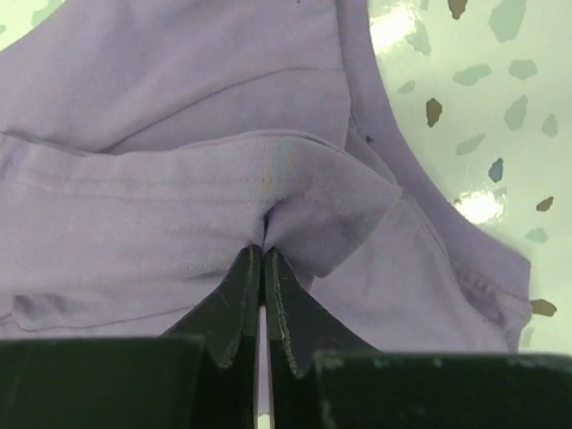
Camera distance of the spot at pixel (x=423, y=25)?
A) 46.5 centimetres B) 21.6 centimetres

B) 21.6 centimetres

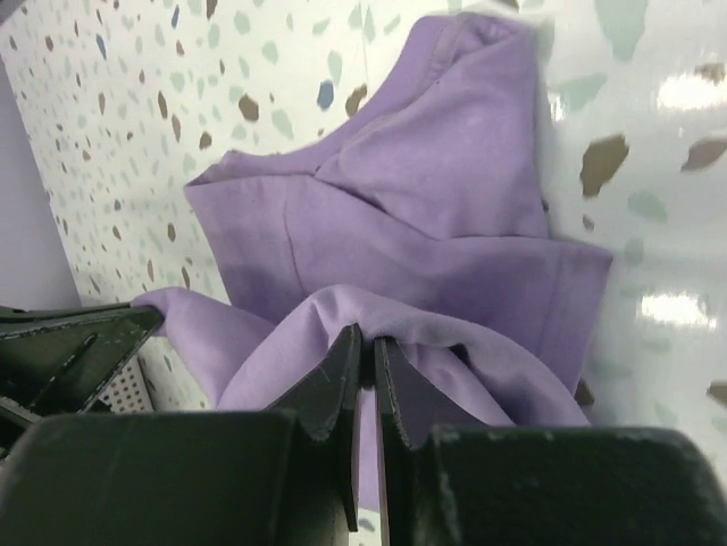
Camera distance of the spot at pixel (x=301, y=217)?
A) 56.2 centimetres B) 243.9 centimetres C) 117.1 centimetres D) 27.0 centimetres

D) 27.0 centimetres

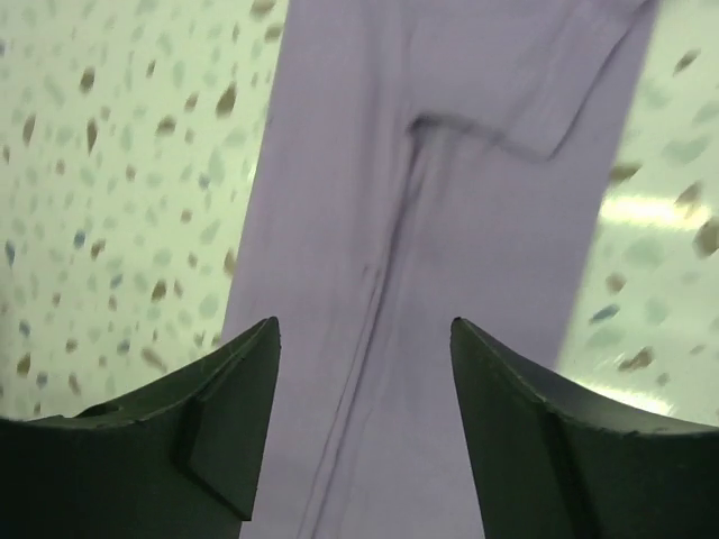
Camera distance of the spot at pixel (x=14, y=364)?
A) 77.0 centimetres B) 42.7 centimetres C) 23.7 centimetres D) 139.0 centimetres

B) 42.7 centimetres

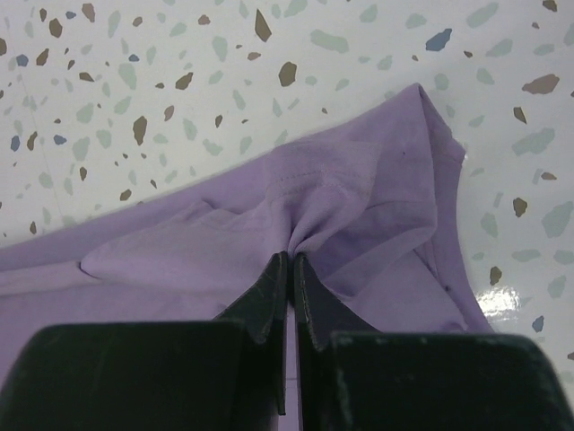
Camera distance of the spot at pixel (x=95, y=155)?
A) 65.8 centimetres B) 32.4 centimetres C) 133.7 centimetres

B) 32.4 centimetres

